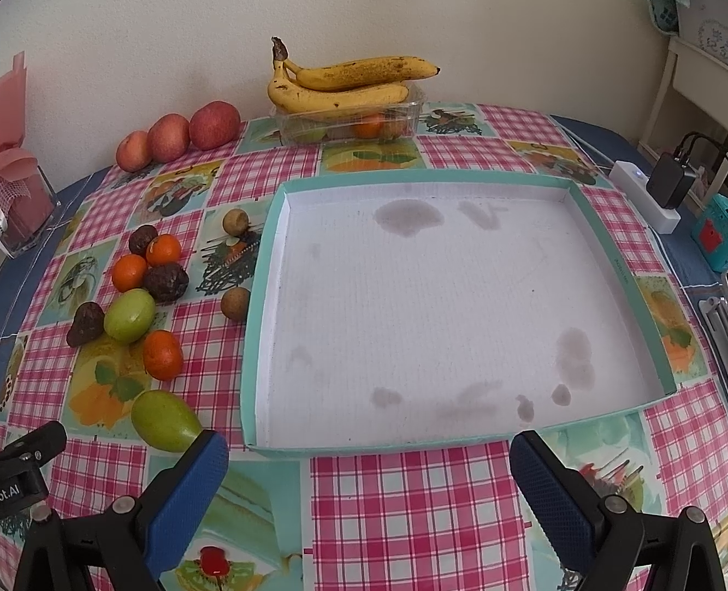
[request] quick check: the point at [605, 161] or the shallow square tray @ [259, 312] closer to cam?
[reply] shallow square tray @ [259, 312]
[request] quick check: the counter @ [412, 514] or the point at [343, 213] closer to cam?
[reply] counter @ [412, 514]
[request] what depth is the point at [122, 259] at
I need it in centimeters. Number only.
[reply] 25.4
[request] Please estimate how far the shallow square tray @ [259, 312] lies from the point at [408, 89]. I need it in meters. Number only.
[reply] 0.343
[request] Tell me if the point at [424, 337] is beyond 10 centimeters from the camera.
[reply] yep
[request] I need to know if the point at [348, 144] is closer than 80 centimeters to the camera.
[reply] yep
